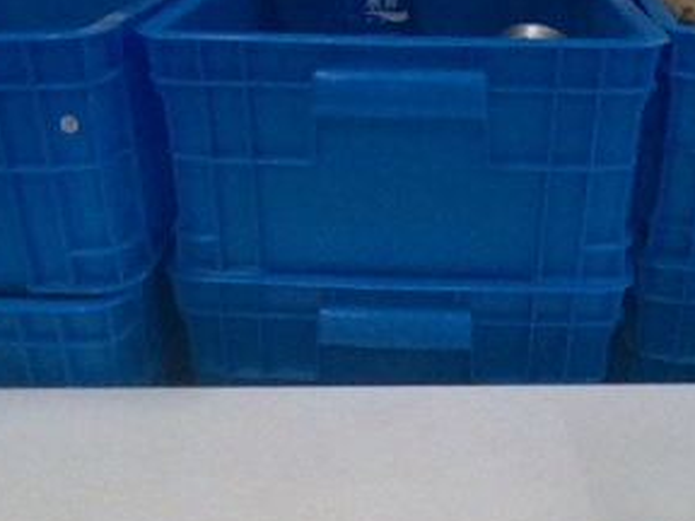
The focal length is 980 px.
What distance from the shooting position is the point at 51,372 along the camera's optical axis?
63.5cm

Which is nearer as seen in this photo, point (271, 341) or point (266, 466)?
point (266, 466)

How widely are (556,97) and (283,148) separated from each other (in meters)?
0.167

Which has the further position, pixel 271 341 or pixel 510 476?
pixel 271 341

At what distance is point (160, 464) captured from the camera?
54.8 cm

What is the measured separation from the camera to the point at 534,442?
55.3 cm

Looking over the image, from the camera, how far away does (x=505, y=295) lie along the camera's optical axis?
2.097 feet

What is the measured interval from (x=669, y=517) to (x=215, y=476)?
0.802 feet

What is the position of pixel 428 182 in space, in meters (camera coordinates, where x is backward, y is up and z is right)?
(-0.616, 0.047, 0.051)

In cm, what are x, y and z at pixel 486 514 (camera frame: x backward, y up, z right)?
(-49.5, -13.3, 7.2)

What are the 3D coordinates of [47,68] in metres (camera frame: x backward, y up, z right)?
(-0.565, 0.103, -0.163)

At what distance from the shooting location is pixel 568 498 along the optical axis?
505 mm

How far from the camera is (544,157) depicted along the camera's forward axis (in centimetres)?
60.6

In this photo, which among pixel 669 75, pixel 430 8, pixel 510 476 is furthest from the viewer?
pixel 430 8

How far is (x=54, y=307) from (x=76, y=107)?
12.5cm

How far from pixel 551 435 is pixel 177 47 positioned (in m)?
0.315

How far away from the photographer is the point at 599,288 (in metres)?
0.633

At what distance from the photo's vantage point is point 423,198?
0.621 meters

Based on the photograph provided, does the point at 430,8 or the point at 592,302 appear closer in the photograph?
the point at 592,302

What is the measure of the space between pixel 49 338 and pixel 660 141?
413 millimetres

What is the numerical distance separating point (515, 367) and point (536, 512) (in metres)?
0.178

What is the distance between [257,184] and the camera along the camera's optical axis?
0.628 metres

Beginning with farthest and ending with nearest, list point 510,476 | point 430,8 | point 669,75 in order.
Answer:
1. point 430,8
2. point 669,75
3. point 510,476
